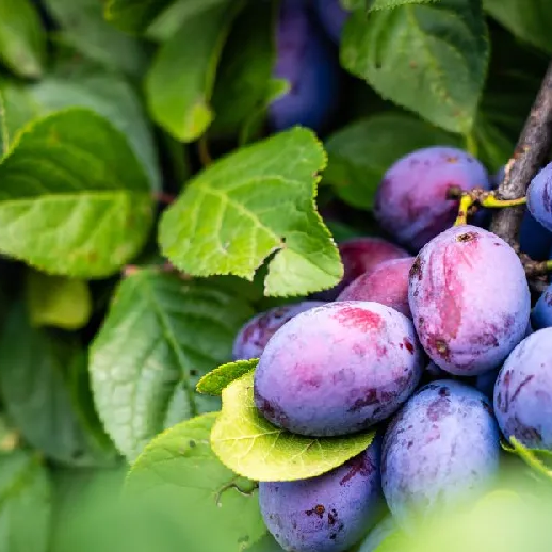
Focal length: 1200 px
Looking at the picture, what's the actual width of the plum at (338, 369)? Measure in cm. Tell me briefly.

Close to 2.9 centimeters.

